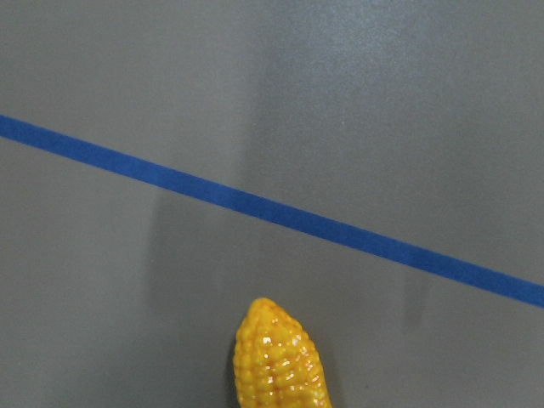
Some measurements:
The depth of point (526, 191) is 18.5 cm.
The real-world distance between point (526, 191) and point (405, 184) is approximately 5.7 cm.
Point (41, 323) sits 19.0 cm from the camera.
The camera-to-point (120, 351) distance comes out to 18.9 cm.
